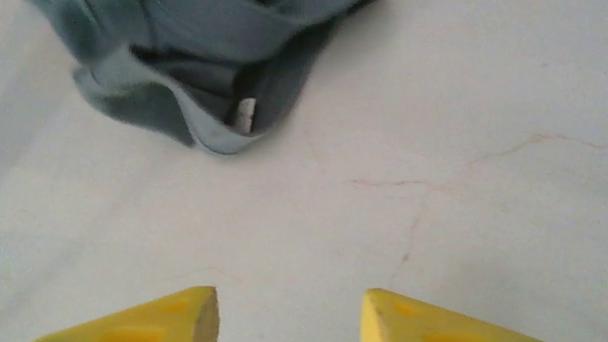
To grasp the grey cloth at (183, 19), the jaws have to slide left.
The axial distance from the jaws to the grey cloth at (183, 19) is 14 cm.
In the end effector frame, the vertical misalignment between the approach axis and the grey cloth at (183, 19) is 5 cm up.
